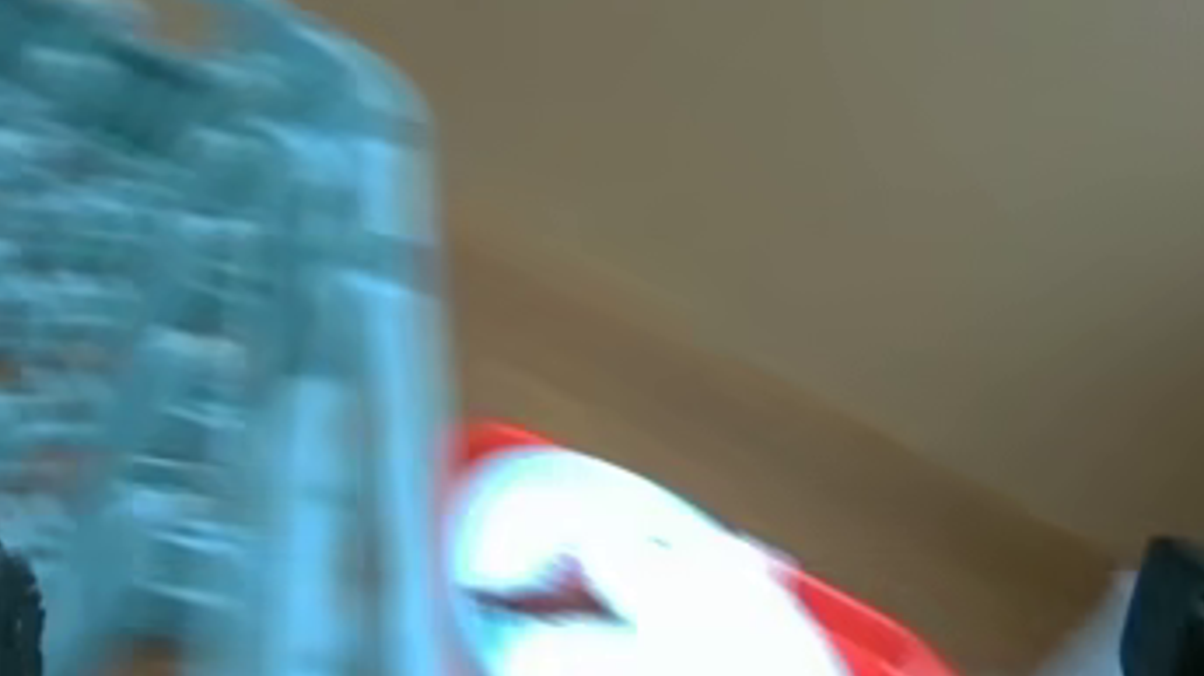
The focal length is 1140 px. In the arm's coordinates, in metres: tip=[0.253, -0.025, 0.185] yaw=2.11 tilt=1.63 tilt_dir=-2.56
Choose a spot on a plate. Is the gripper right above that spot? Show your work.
Plate: pixel (652, 649)
Where the gripper would land: below the picture
Offset right in the picture ≈ 0.175 m
Offset up in the picture ≈ 0.267 m
Picture right, in the arm's axes = (cos(yaw), sin(yaw)) = (cos(2.11), sin(2.11)) = (-0.513, 0.858)
Picture up, in the arm's axes = (-sin(yaw), cos(yaw)) = (-0.858, -0.513)
Move = offset right * picture right + offset up * picture up = 0.175 * (-0.513, 0.858) + 0.267 * (-0.858, -0.513) = (-0.319, 0.013) m
New position = tip + move = (0.253, -0.025) + (-0.319, 0.013) = (-0.066, -0.012) m
Length of the move = sqrt((-0.319)^2 + 0.013^2) = 0.319 m
Lined up (within 0.02 m)? 0.319 >= 0.02, so no
